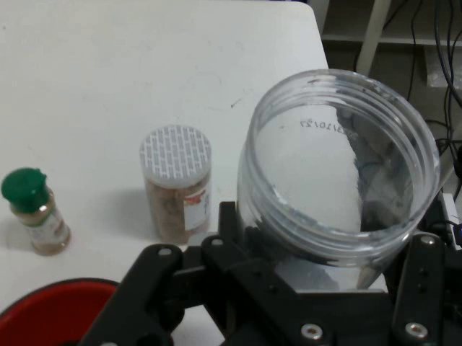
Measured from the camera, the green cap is 15.3 inches away.
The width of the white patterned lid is 2.4 inches.
